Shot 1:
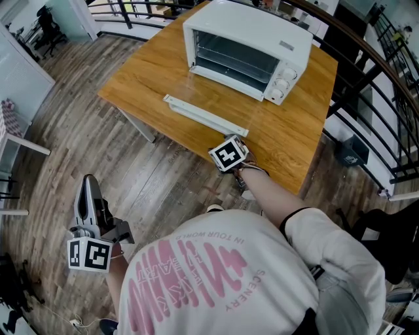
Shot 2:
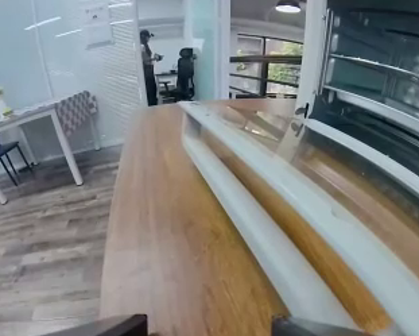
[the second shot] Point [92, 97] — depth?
I'd say 2.33 metres.
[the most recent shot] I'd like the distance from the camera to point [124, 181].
I'd estimate 0.24 metres.
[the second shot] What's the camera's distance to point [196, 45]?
I'd estimate 3.16 metres.
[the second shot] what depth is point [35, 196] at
I'd estimate 1.67 metres.
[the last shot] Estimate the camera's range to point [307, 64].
Maybe 0.31 metres.
